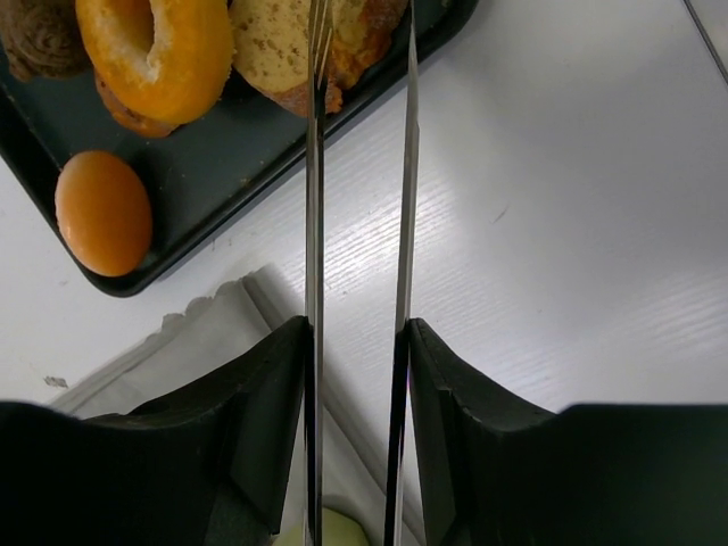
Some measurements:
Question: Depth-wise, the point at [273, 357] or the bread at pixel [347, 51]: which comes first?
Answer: The point at [273, 357] is nearer.

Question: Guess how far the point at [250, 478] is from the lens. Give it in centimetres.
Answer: The depth is 8.5 centimetres.

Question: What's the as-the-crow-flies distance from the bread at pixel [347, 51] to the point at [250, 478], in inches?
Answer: About 8.2 inches.

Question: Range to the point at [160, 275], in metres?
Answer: Somewhere near 0.342 metres.

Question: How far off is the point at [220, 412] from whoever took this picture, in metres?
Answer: Maybe 0.072 metres.

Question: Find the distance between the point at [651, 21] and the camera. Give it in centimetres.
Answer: The camera is 20.0 centimetres from the point at [651, 21].

